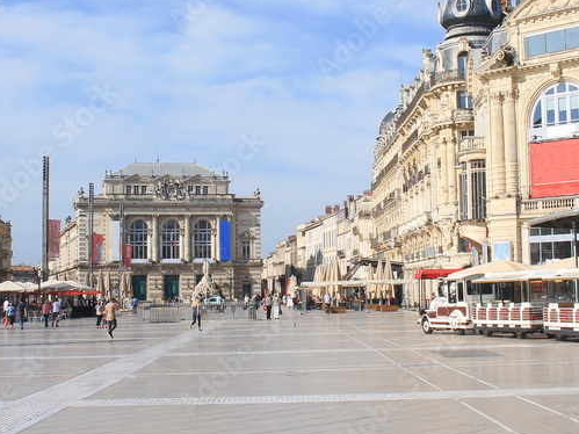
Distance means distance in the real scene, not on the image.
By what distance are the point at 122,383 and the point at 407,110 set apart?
5849 cm

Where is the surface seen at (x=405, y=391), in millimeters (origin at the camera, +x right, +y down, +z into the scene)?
(1941, 2913, 15147)

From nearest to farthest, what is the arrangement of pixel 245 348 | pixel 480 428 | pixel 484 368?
pixel 480 428
pixel 484 368
pixel 245 348

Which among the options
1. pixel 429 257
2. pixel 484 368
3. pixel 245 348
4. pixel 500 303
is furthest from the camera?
pixel 429 257

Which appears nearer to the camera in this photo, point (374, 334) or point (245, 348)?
point (245, 348)

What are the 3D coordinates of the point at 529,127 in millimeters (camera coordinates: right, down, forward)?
(12737, -4768, 47657)

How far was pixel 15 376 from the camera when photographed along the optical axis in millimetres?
19089

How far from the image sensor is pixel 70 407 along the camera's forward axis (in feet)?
46.0

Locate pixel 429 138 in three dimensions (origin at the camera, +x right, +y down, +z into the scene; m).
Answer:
(9.30, -5.19, 59.65)

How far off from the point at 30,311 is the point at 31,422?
53.3 meters

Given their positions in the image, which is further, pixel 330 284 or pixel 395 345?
pixel 330 284

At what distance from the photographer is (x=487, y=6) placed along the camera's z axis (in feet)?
205

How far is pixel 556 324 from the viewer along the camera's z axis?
3009 centimetres

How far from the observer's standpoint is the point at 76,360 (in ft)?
77.2

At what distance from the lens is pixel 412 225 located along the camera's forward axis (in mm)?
66882

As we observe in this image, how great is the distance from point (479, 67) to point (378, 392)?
123 ft

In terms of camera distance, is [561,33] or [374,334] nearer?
[374,334]

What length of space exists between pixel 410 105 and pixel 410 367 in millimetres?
53556

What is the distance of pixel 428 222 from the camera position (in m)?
59.1

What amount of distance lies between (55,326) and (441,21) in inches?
1352

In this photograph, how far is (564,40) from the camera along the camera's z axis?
4650cm

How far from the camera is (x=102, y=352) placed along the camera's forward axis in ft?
87.3

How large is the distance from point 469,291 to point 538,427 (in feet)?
79.5
